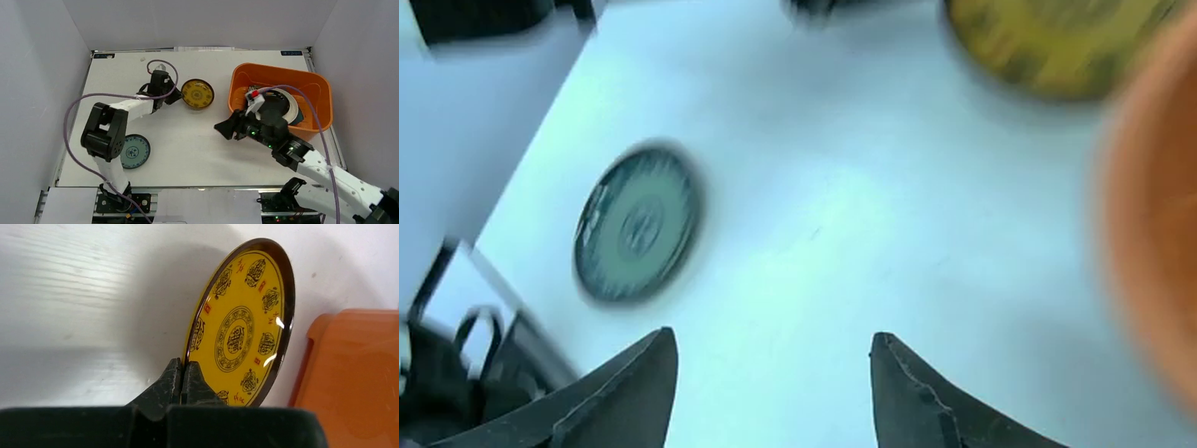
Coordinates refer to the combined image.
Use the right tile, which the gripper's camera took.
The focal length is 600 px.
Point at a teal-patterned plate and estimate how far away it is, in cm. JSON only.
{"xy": [637, 221], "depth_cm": 53.3}
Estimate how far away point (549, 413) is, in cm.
9.2
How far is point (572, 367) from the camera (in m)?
0.53
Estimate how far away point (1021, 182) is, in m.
0.34
